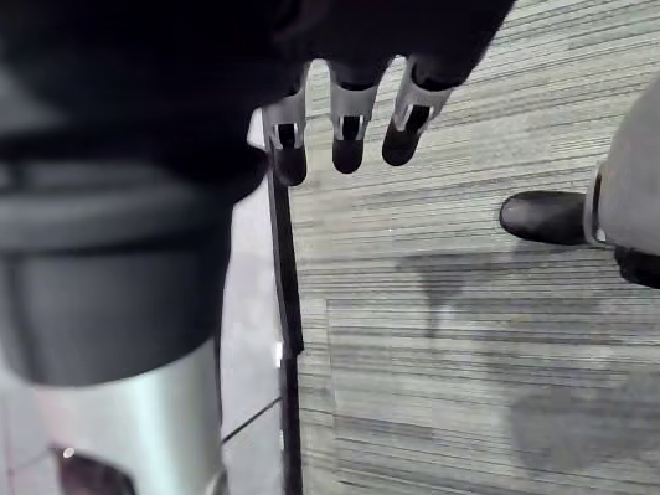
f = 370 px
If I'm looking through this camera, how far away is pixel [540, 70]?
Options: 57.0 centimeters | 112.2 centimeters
57.0 centimeters
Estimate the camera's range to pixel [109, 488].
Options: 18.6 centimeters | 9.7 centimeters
9.7 centimeters
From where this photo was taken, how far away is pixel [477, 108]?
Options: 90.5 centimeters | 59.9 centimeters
59.9 centimeters
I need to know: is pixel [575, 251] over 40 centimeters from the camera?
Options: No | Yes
Yes
